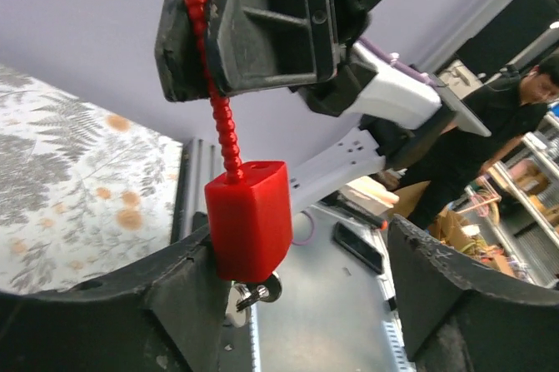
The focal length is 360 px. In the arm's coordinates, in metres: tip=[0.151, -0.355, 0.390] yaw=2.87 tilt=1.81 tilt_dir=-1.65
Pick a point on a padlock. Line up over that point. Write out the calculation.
Padlock: at (249, 217)
Spot straight below the gripper: below the picture
Gap right in the picture ≈ -0.031 m
Gap up in the picture ≈ -0.034 m, after correcting for the viewing angle (in raw pixels, the point is above the landing spot)
Picture right, in the arm's axes = (cos(yaw), sin(yaw)) = (cos(2.87), sin(2.87)) = (-0.963, 0.268)
Picture up, in the arm's axes = (-sin(yaw), cos(yaw)) = (-0.268, -0.963)
Move = gap right * picture right + gap up * picture up = -0.031 * (-0.963, 0.268) + (-0.034) * (-0.268, -0.963) = (0.039, 0.024) m
New position = tip + move = (0.151, -0.355) + (0.039, 0.024) = (0.190, -0.331) m
Distance to move = sqrt(0.039^2 + 0.024^2) = 0.046 m
Lined up already (within 0.02 m)? 0.046 >= 0.02, so no
